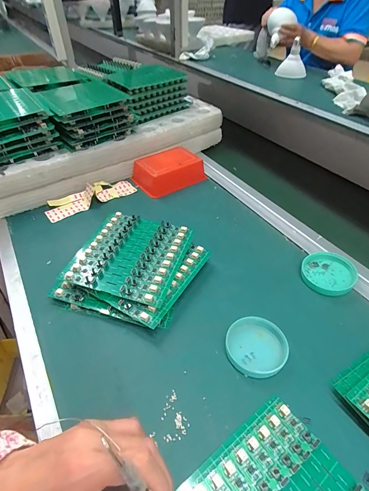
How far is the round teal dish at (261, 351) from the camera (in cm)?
31.4
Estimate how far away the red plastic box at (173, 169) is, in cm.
55.9
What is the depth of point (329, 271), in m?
0.381
